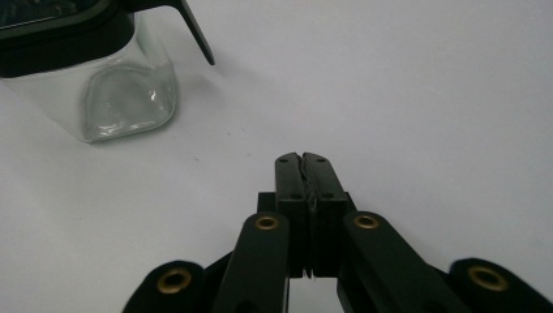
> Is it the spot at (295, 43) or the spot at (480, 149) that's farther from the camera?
the spot at (295, 43)
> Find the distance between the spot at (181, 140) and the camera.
about 191 millimeters
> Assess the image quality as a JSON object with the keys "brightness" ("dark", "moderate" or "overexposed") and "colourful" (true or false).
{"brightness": "moderate", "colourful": false}
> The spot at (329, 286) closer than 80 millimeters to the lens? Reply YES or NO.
NO
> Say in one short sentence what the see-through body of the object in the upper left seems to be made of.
It seems to be made of clear glass or clear plastic.
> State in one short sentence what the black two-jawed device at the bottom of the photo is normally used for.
It is a gripper, normally used for grasping and holding objects.
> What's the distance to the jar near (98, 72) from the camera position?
about 222 millimeters
